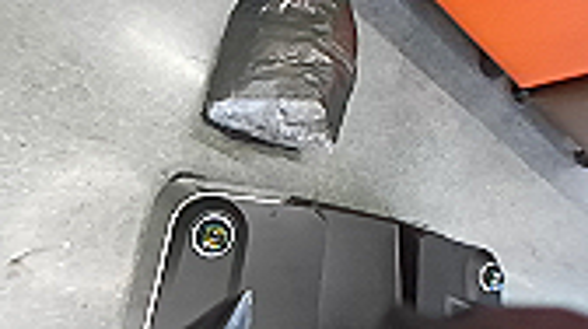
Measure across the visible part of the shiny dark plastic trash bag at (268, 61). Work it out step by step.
Real size ≈ 24.0 cm
Edges: (222, 50), (351, 83)
Apparent size = √((351 - 222)² + (83 - 50)²) = 133 px
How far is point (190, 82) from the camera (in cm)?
69.3
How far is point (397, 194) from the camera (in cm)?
92.3
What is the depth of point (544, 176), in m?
1.246
